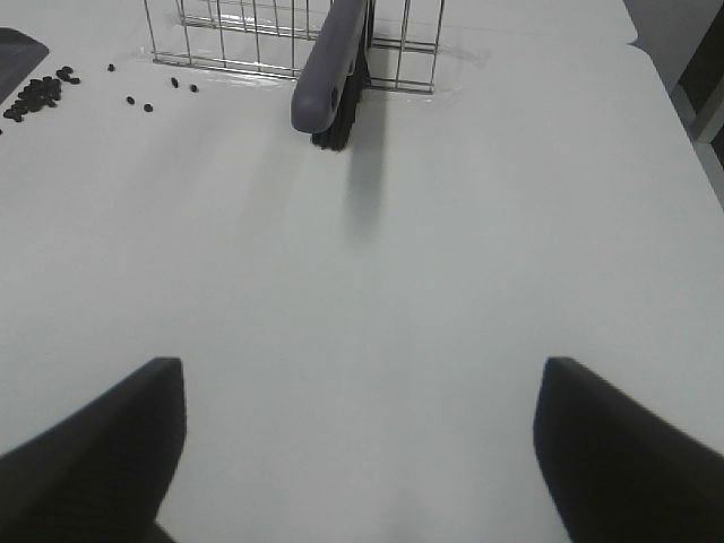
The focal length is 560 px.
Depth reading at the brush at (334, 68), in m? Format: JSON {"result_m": 0.376}
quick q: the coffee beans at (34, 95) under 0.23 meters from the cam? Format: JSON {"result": false}
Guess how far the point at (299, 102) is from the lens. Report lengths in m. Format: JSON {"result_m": 0.347}
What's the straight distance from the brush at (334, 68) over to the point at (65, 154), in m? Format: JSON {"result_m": 0.264}
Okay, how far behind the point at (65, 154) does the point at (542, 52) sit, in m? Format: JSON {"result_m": 0.157}
